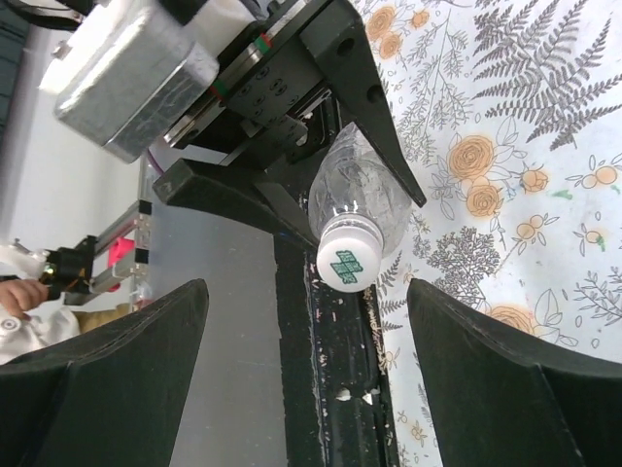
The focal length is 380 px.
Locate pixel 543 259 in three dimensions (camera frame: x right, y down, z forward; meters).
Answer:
(0.167, 0.015, 0.272)

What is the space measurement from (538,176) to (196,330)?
271 millimetres

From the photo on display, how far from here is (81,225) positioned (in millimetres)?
2049

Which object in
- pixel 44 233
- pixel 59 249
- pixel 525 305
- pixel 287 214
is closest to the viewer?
pixel 287 214

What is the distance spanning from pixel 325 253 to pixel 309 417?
11.14 inches

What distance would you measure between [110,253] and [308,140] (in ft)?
2.155

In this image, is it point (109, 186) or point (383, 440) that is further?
point (109, 186)

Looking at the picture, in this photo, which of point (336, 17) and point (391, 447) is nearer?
point (336, 17)

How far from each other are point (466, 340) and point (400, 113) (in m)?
0.337

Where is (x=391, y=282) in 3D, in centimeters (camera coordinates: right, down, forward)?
(7.5, 4.2, 35.8)

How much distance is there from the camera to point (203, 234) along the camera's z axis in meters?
0.625

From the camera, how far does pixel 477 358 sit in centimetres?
8.7

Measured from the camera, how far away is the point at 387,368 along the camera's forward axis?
0.360 m

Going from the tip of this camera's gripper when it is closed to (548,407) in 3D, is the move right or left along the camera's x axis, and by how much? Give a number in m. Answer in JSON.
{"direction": "right", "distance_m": 0.040}

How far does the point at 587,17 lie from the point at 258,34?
278mm

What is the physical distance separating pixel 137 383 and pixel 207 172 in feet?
0.335

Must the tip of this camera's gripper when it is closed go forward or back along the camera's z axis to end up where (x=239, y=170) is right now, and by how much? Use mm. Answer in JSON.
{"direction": "forward", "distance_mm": 59}

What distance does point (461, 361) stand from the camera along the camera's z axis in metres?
0.096

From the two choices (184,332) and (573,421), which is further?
(184,332)

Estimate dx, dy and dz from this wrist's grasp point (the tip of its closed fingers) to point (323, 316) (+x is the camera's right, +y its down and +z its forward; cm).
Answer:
(1.4, 6.6, 26.4)

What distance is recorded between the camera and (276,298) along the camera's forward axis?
46.7cm

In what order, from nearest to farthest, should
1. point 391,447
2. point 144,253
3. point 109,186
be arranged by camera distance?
point 391,447
point 144,253
point 109,186

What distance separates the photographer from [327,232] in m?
0.189

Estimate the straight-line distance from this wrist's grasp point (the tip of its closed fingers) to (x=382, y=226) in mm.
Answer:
68

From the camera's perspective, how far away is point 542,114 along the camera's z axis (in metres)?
0.291

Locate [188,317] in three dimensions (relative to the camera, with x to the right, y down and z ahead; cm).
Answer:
(-4.0, 2.6, 12.3)

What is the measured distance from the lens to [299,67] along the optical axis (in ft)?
0.538
